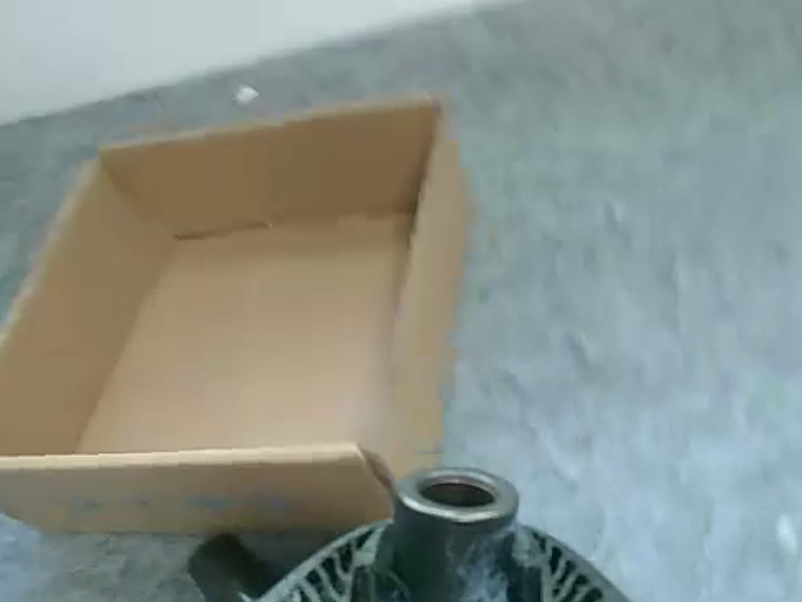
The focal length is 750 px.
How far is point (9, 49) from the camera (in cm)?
42.1
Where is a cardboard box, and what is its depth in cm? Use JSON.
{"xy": [217, 357], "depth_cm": 30.7}
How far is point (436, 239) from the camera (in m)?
0.26
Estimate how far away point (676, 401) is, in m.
0.25
